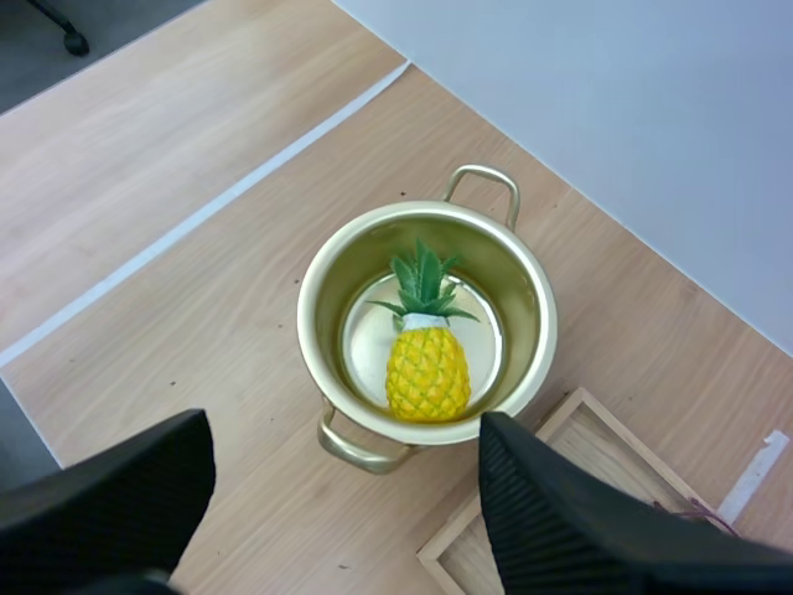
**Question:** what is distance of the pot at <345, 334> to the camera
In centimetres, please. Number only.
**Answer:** 36

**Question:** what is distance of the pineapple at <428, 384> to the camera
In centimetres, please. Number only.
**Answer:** 30

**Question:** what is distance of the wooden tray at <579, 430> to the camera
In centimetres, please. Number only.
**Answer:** 34

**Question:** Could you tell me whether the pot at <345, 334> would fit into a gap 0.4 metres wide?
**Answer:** yes

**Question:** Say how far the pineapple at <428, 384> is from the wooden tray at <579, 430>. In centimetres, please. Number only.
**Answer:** 12

